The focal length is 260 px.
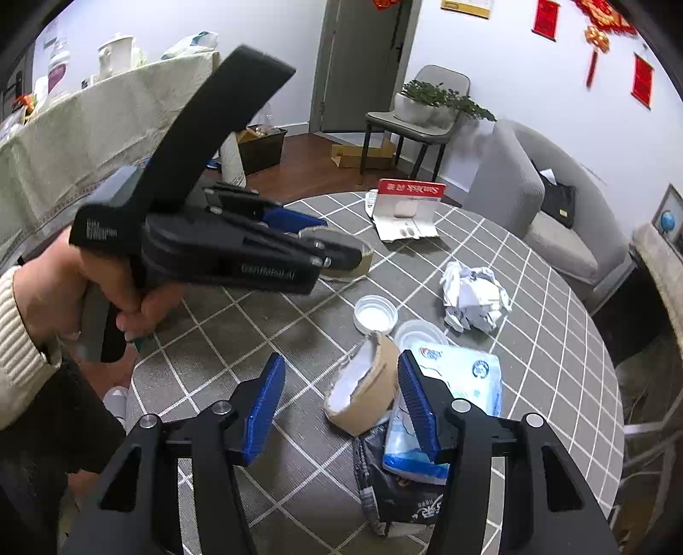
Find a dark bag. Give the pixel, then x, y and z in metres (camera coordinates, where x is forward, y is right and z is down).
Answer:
[397, 491], at (0.099, 0.028, 0.101)

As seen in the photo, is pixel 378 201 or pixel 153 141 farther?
pixel 153 141

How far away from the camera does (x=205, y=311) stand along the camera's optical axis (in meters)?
0.174

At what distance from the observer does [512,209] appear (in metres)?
0.686

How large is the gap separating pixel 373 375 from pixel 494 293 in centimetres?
11.6

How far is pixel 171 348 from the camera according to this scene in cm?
15.0

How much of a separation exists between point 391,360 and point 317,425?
5.7 centimetres

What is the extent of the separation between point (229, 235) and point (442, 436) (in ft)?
0.358

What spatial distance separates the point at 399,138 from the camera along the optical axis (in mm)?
1500

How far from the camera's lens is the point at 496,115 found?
1056mm

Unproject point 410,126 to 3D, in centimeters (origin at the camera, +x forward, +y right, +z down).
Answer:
(111.4, 35.3, -82.2)

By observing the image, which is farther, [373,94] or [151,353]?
[373,94]

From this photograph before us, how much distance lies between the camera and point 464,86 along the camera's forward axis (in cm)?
104.3

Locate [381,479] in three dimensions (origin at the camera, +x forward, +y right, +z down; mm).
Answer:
(104, 20, 95)

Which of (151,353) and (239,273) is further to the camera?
(151,353)

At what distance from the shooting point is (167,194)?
0.278 feet

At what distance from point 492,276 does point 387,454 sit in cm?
15.6

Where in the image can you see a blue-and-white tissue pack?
(453,384)

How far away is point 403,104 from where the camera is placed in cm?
110.2
